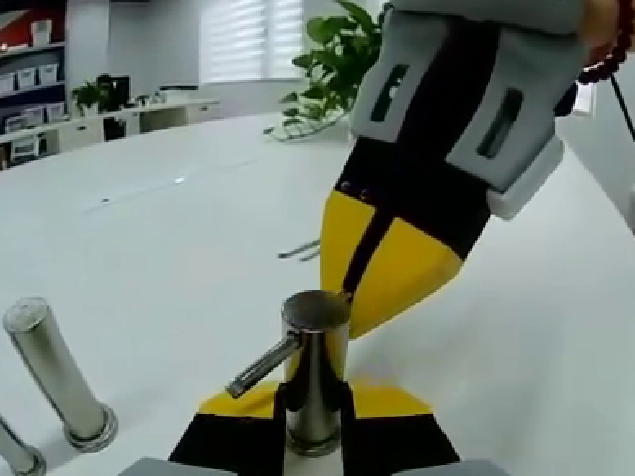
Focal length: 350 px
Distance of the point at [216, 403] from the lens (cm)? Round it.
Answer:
Estimated at 9 cm.
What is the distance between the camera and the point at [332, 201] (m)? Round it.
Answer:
I'd estimate 0.12 m.
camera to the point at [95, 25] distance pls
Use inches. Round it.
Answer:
It's 147 in away.
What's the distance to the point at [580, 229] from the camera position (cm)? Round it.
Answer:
It's roughly 33 cm from the lens.
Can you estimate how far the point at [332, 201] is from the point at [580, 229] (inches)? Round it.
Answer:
15 in or so.
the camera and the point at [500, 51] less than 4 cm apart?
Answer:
no
